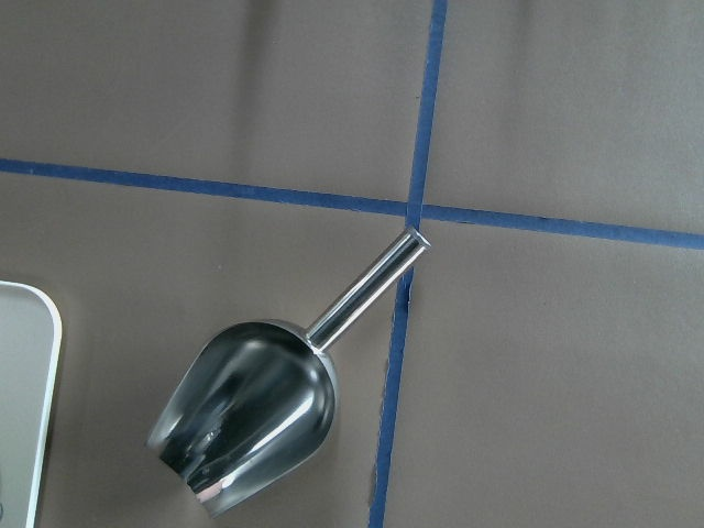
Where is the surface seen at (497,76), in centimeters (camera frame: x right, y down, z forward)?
(10.1, -13.0, 35.6)

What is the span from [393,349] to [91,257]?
0.23 meters

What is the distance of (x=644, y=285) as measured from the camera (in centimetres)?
34.3

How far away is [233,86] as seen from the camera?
37.2 centimetres

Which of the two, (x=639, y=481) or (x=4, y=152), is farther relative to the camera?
(x=4, y=152)

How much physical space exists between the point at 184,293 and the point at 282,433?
0.412 feet

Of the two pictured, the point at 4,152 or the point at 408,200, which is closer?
the point at 408,200

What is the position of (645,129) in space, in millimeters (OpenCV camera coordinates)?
(199, -91, 346)

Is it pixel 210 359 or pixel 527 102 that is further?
pixel 527 102

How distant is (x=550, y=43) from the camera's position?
0.35 metres

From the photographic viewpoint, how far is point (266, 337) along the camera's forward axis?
31.8 cm

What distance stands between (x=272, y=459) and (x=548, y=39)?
1.118ft

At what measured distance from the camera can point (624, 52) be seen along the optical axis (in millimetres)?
350

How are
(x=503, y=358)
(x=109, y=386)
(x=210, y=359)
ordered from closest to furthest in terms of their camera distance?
1. (x=210, y=359)
2. (x=503, y=358)
3. (x=109, y=386)

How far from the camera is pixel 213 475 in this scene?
338 millimetres

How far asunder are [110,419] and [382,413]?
19.8 cm

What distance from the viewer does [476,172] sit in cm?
35.5

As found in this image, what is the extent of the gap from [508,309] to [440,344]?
2.07 inches

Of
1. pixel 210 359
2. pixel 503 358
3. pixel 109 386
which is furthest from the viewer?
pixel 109 386

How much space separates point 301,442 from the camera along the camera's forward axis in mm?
324

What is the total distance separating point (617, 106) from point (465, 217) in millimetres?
128

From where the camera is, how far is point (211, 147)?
14.64 inches

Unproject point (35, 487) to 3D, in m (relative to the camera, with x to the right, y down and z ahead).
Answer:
(-0.229, 0.162, 0.364)
